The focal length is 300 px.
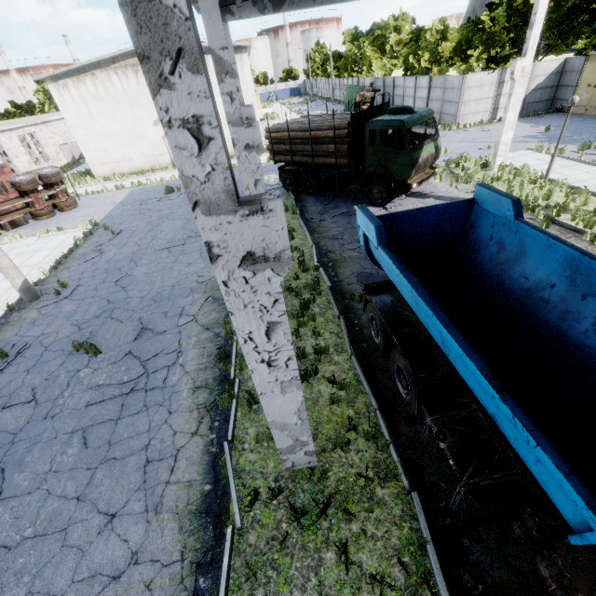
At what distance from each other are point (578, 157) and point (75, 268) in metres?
25.9

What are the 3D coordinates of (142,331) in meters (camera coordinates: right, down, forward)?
(-4.80, 1.05, 9.23)

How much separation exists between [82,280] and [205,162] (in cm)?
1318

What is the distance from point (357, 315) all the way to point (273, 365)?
520 cm

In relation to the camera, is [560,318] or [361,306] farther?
[361,306]

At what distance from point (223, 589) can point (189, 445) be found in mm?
2486

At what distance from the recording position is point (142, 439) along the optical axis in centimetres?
633

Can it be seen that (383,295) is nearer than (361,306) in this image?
Yes

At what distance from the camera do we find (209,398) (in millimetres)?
6863

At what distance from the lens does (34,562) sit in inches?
191

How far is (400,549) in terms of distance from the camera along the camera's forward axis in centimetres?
436

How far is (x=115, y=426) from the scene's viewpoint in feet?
21.8

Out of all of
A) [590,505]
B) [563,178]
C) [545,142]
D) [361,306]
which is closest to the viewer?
[590,505]

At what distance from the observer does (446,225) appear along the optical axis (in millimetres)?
6898

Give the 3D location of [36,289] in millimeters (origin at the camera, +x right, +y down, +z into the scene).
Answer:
(-10916, -370, 12453)

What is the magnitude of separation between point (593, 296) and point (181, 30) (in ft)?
19.5

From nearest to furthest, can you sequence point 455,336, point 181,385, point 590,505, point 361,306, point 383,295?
point 590,505 → point 455,336 → point 383,295 → point 181,385 → point 361,306

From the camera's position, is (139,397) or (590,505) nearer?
(590,505)

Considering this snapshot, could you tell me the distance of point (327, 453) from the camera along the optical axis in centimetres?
558

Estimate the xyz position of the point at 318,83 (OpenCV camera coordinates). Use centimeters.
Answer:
(493, -5290, 7344)

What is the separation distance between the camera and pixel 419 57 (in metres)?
31.6

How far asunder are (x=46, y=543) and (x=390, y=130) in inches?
1340

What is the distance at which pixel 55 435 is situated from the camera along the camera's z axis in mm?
6691
